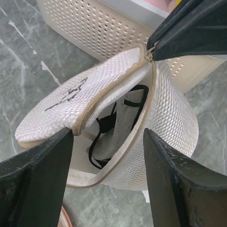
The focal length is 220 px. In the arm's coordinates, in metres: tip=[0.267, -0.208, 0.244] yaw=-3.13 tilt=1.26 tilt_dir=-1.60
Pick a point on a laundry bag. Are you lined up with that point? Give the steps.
Laundry bag: pixel (166, 110)
Spot straight below the gripper: (98, 168)
Offset right in the image ≈ 0.052 m
Offset up in the image ≈ 0.028 m
Image right, in the arm's axes = (cos(yaw), sin(yaw)) = (cos(-3.13), sin(-3.13)) = (-1.000, -0.012)
Image up, in the arm's axes = (-sin(yaw), cos(yaw)) = (0.012, -1.000)
Move = offset right × image right + offset up × image up = 0.052 × (-1.000, -0.012) + 0.028 × (0.012, -1.000) = (-0.052, -0.029) m
Goal = tip + move = (0.267, -0.208) + (-0.052, -0.029) = (0.215, -0.237) m
Distance to move = √((-0.052)² + (-0.029)²) = 0.060 m
Lined up (within 0.02 m)? 0.060 ≥ 0.02, so no
